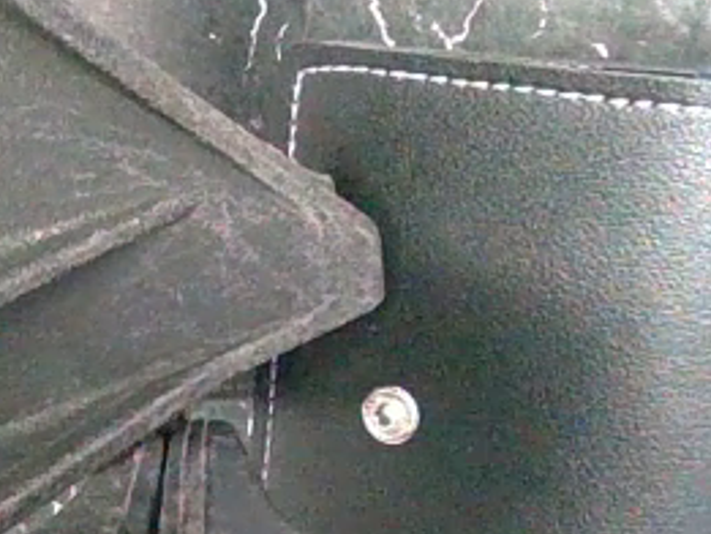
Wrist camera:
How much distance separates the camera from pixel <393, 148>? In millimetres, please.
154

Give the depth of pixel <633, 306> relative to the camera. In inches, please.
5.8

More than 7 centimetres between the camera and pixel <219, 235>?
Yes

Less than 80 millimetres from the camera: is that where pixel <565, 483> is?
No

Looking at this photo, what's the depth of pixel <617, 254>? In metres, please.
0.146

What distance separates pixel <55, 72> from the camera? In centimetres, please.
10.9

